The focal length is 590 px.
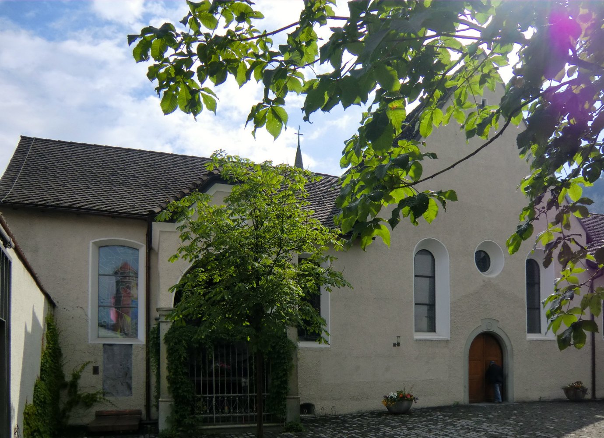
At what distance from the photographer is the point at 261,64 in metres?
4.28

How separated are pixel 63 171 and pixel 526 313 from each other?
49.7 ft

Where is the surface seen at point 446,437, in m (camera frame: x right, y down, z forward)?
(3.14, 4.76, 12.84)

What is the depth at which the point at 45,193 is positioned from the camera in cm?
1555

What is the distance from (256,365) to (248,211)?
469 centimetres

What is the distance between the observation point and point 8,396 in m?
7.30

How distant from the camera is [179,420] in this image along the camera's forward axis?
12.8m

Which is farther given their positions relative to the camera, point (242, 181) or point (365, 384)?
point (365, 384)

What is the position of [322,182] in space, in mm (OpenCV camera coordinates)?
(697, -1225, 19734)

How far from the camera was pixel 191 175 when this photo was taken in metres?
19.0

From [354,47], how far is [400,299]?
1459 cm

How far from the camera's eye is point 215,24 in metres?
4.22

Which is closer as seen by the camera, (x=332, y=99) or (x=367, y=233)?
(x=332, y=99)

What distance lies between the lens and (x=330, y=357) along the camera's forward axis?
1617cm

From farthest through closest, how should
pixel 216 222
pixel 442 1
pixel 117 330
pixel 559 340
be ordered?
1. pixel 117 330
2. pixel 216 222
3. pixel 559 340
4. pixel 442 1

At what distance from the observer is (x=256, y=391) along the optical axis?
13938 millimetres

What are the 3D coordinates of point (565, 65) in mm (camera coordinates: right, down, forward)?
(1635, -955, 3656)

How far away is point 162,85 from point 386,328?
13.9 metres

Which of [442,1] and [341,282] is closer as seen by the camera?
[442,1]

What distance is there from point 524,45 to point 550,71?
0.60 metres

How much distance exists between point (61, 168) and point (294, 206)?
914 cm

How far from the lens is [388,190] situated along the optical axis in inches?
159

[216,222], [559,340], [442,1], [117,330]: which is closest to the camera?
[442,1]
